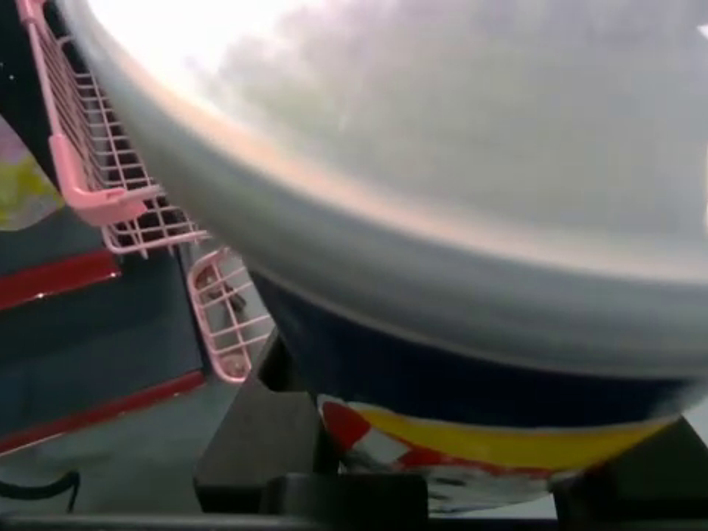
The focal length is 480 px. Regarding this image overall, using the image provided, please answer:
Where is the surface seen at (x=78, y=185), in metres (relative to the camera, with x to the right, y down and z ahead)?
(-0.212, -0.062, 0.391)

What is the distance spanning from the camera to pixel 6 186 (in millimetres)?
558

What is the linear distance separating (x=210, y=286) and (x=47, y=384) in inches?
12.76

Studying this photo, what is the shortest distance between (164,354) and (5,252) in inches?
15.76

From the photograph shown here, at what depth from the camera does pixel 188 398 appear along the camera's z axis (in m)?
1.021

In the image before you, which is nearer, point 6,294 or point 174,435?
point 6,294

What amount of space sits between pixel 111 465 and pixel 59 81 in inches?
30.65

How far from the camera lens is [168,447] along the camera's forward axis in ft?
3.247

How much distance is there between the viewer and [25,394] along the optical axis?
0.909 meters

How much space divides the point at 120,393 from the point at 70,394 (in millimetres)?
85

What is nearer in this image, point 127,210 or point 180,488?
point 127,210

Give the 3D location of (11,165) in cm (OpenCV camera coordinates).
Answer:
(-36.2, -10.6, 54.3)

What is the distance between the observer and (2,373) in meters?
0.920

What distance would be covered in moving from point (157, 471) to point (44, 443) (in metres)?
0.214

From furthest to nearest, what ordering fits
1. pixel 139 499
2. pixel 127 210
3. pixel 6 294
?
pixel 139 499, pixel 6 294, pixel 127 210

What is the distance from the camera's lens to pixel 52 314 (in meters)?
0.965

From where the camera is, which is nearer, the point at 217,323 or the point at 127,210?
the point at 127,210

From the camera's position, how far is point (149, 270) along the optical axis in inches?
39.66

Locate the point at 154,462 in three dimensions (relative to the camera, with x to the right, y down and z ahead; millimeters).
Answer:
(-390, 387, 980)

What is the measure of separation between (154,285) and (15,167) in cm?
47.5

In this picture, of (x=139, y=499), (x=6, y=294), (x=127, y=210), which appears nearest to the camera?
(x=127, y=210)

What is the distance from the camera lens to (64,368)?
3.047 ft

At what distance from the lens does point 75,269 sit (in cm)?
60.7
